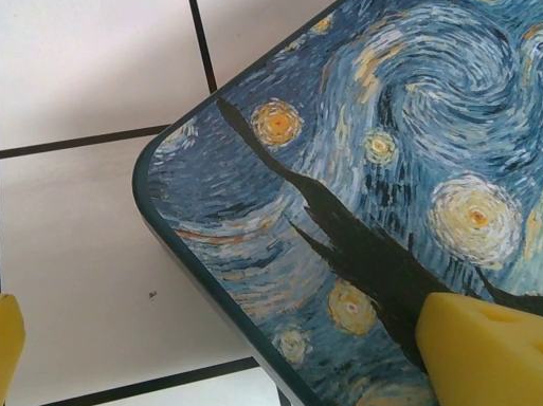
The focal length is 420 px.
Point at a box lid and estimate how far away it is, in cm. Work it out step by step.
Position in the image: (386, 141)
Edges: (312, 19), (532, 304)
Size in the image = √((532 − 312)² + (304 − 19)²) = 360 px
Real size ≈ 8.9 cm
Depth = focal length × real size ÷ size in the image = 420 × 8.9 ÷ 360 = 10.4 cm
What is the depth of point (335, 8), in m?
0.120
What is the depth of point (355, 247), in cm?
9.8
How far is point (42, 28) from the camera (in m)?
0.200
